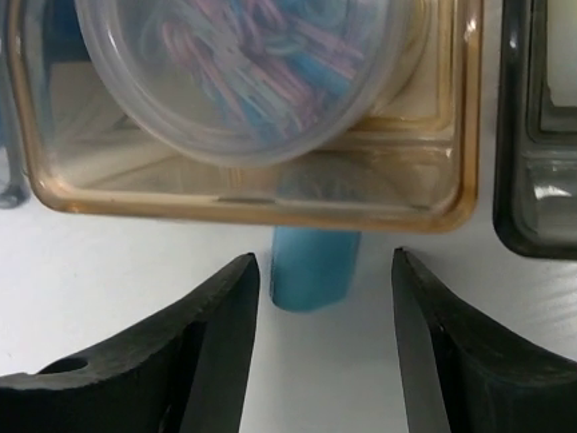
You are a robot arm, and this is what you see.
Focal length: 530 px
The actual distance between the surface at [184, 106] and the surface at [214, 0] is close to 2.0cm.
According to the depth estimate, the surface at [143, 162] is 11.5cm from the camera.
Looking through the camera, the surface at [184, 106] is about 10.0cm away.
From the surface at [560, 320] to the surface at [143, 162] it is 11.7cm.
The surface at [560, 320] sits 14.2cm from the camera.
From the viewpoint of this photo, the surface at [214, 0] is 9.4cm away.
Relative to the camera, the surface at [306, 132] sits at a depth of 9.5cm.
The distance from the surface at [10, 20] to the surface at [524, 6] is 10.6cm.
